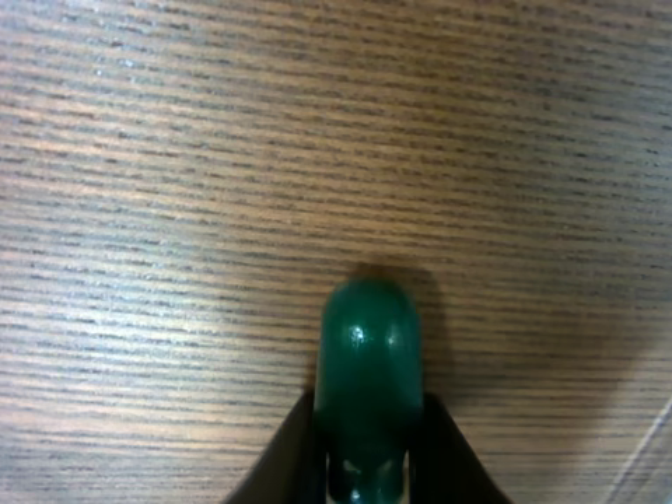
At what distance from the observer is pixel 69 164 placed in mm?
76

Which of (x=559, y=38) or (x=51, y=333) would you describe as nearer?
(x=559, y=38)

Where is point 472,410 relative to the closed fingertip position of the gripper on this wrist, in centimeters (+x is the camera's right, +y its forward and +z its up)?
(2.4, 0.6, -0.2)

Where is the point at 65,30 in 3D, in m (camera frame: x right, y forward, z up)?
(-0.039, 0.068, 0.032)

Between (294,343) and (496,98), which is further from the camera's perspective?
(294,343)

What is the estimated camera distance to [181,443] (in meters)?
0.10

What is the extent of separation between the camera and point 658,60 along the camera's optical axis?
0.07 m

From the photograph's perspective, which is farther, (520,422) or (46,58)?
(520,422)

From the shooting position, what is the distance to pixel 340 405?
0.08 metres

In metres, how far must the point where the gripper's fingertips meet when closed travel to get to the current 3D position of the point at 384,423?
0.02

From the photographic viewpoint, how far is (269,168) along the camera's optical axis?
0.08m

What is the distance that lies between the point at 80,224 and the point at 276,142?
37 mm

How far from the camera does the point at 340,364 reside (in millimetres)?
78

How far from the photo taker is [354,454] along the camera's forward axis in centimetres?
7.9

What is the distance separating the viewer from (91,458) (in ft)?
0.34

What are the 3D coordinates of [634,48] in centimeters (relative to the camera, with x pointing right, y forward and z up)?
(4.8, 6.8, 3.2)

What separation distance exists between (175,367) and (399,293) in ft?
0.16

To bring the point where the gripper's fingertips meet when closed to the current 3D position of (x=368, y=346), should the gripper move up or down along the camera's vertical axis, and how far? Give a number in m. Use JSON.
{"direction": "up", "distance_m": 0.018}

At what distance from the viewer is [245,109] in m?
0.07

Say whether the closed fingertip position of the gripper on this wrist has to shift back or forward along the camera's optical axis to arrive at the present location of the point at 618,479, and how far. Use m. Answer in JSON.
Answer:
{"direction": "forward", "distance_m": 0.018}

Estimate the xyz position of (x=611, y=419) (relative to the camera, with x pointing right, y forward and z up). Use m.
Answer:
(0.066, 0.103, -0.040)

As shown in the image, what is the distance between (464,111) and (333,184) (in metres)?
0.03

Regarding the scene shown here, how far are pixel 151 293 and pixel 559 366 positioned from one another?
8.5cm

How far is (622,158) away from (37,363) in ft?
0.38

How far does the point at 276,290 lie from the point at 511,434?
6.6cm
